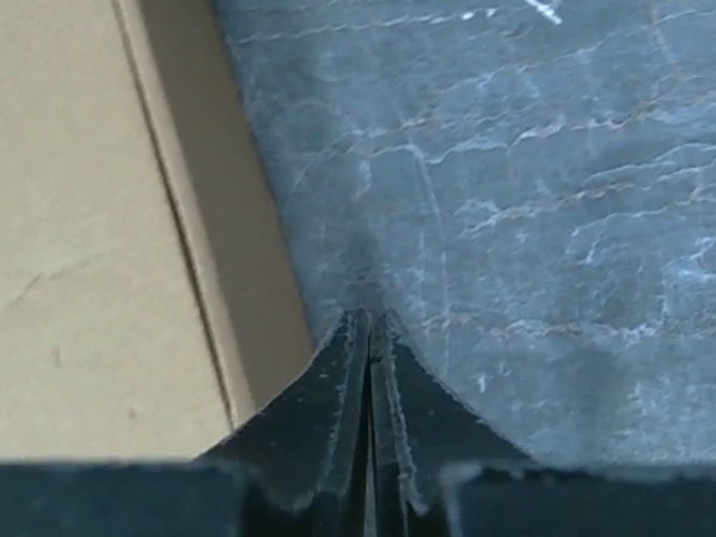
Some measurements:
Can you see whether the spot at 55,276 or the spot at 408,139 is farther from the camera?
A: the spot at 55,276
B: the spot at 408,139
B

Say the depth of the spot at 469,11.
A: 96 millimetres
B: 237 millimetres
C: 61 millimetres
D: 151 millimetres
B

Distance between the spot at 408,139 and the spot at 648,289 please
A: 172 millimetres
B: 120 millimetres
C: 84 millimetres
C

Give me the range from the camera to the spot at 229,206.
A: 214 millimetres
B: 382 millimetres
A

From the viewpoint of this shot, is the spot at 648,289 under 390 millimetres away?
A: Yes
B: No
A

